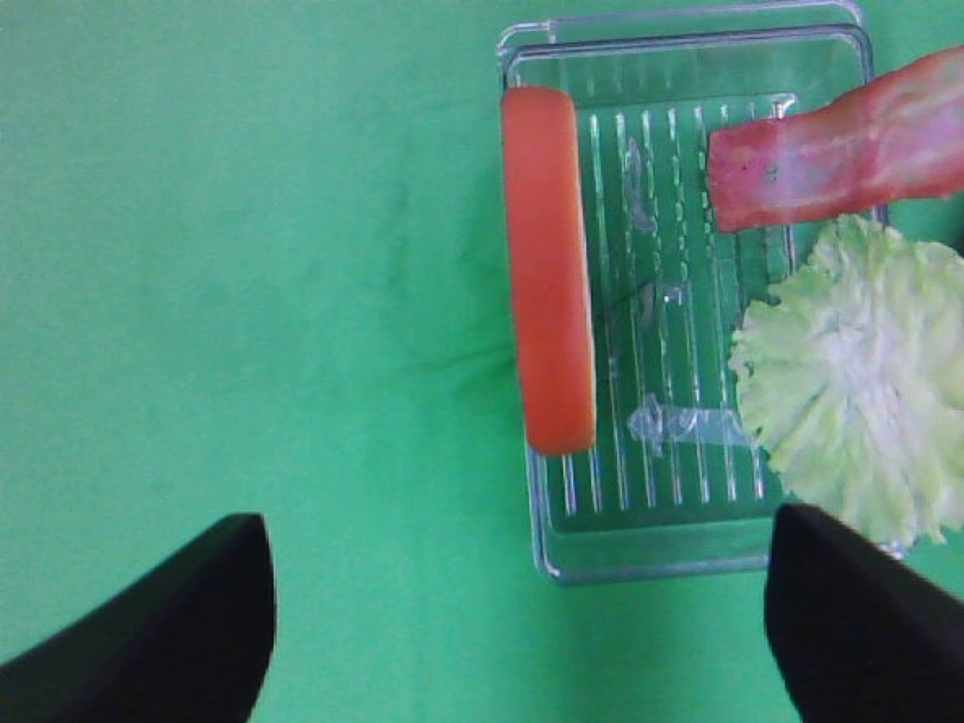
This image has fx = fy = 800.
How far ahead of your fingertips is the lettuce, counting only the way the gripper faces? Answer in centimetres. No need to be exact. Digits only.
16
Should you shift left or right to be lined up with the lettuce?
right
